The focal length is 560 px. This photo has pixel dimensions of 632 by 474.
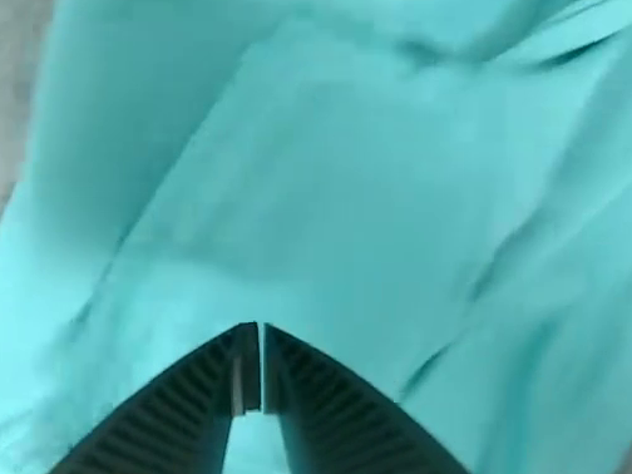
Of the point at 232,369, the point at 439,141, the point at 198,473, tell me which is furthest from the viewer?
the point at 439,141

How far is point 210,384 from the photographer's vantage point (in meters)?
0.109

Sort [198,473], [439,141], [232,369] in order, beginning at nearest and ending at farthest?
[198,473], [232,369], [439,141]

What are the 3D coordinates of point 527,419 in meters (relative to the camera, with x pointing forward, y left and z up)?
(0.151, -0.055, -0.048)

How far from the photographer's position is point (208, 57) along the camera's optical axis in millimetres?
131

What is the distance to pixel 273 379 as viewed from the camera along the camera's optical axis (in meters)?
0.118

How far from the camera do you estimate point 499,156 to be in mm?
136

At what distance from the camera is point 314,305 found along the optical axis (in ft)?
0.465

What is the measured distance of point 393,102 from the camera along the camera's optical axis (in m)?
0.140

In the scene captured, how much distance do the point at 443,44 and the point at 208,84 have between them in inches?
2.23

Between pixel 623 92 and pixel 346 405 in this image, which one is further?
pixel 623 92

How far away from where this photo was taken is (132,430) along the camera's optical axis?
0.094 m

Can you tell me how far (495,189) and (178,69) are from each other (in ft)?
0.261

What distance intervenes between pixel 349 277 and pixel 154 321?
1.98 inches

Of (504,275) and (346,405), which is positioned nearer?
(346,405)

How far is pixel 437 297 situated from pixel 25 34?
12.1cm

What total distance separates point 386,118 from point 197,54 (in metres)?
0.047

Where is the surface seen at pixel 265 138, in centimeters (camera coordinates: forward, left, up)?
(13.4, 1.2, 2.3)

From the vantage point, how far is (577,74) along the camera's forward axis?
13.8 cm

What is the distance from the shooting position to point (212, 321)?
0.465 feet

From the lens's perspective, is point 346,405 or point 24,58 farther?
point 24,58

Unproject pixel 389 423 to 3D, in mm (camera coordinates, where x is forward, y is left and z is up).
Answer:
(97, -12, -32)
